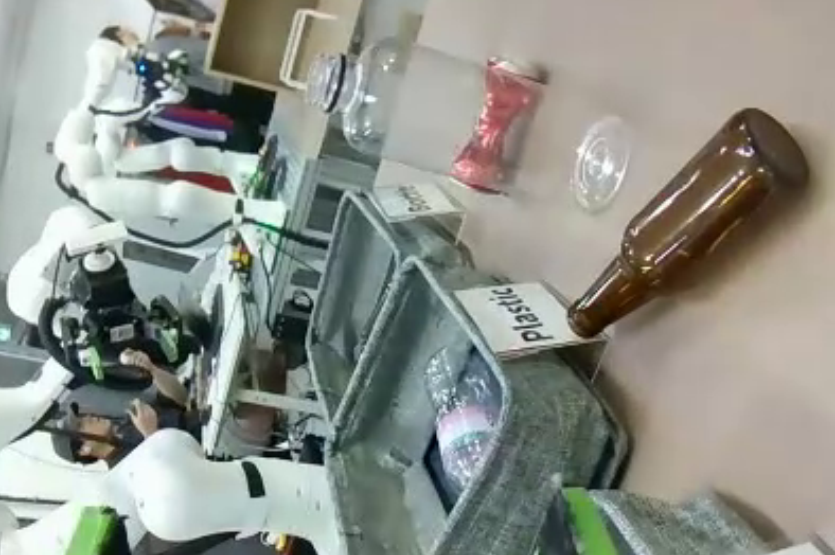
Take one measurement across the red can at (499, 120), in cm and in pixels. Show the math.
Actual size ≈ 11.9 cm
Edge pixels: (476, 189), (518, 67)
Size in pixels = sqrt((518 - 476)^2 + (189 - 67)^2) = 129 px
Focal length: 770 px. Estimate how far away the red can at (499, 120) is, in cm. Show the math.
Depth = focal length * actual size / size in pixels = 770 * 11.9 / 129 = 71.0 cm
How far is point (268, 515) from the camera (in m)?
1.09
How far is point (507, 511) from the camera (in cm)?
45.2
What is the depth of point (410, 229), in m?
0.78
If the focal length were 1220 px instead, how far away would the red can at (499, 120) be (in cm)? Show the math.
Depth = focal length * actual size / size in pixels = 1220 * 11.9 / 129 = 112.5 cm
